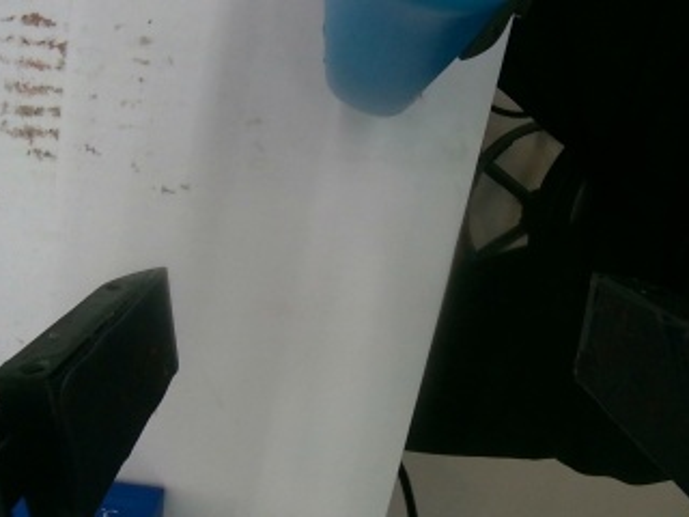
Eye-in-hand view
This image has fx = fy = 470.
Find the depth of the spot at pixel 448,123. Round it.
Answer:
Looks like 10 inches.
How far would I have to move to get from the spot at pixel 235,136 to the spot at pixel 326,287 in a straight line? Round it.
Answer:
Close to 4 inches.
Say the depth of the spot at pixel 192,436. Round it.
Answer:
That's 11 inches.
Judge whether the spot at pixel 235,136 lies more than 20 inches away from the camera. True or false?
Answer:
False.
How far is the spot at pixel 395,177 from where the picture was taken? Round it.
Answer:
10 inches, roughly.
